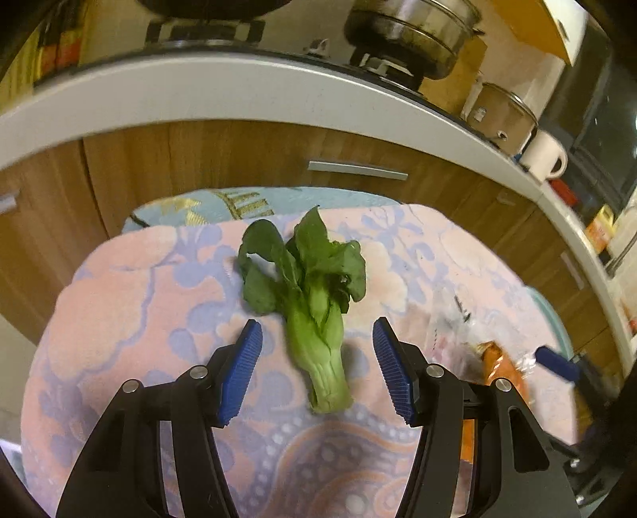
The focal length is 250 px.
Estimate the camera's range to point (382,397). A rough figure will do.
12 centimetres
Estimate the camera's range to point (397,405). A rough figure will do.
8 centimetres
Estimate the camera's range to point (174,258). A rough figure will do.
12 centimetres
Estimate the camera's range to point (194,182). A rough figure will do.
21 centimetres
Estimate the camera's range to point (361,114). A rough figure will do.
20 centimetres
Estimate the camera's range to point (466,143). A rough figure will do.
27 centimetres
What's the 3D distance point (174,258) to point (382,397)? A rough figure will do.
14 centimetres
